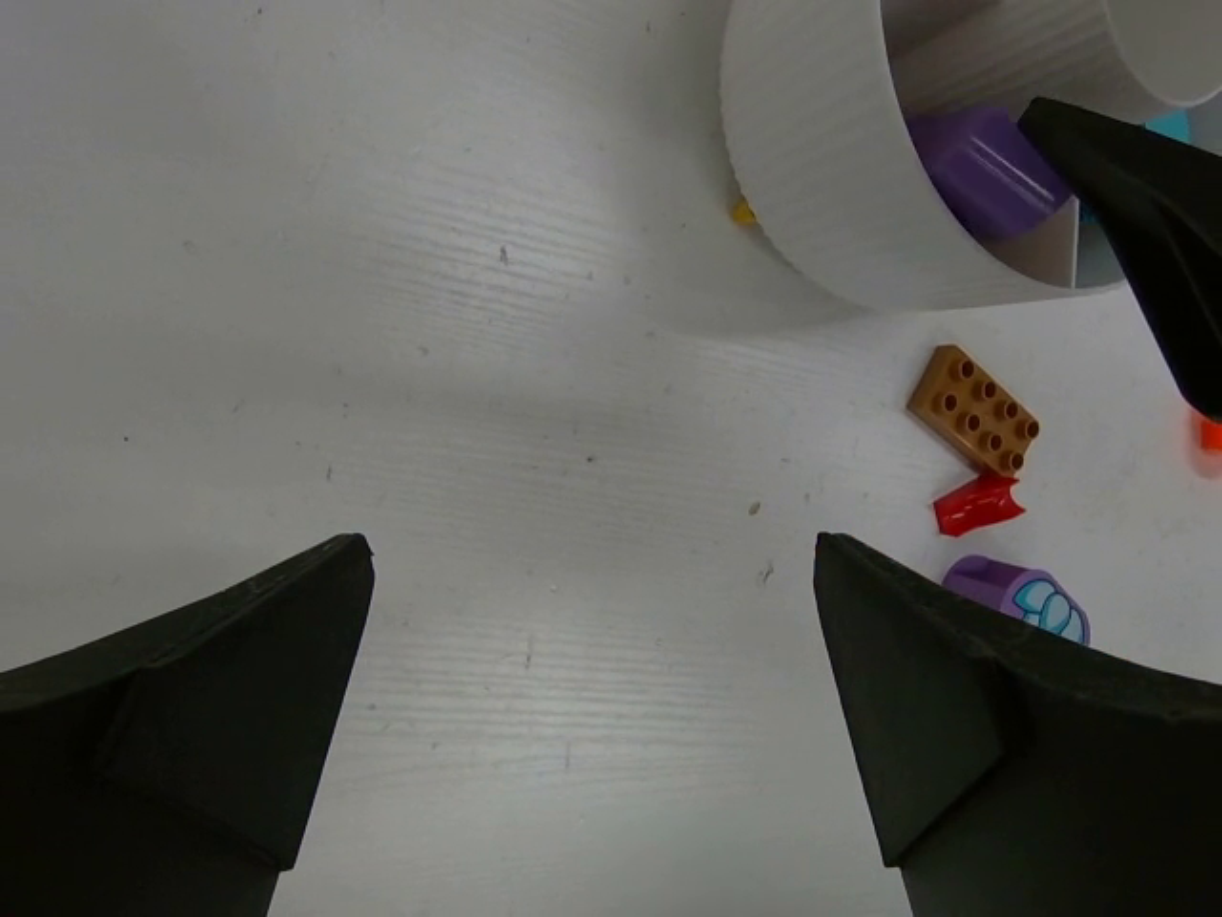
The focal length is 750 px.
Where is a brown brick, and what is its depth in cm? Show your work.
Pixel: (974, 405)
Endpoints: (949, 444), (1000, 384)
Span in pixels = √((1000 − 949)² + (444 − 384)²) = 79 px
True span ≈ 3.4 cm
Depth = focal length × true span / span in pixels = 750 × 3.4 / 79 = 32.3 cm
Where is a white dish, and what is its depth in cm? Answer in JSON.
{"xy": [821, 172], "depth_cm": 21.0}
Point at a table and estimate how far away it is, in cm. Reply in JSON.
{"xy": [384, 287], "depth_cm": 22.7}
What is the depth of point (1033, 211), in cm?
18.9
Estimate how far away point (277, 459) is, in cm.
22.0
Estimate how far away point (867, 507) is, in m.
0.309
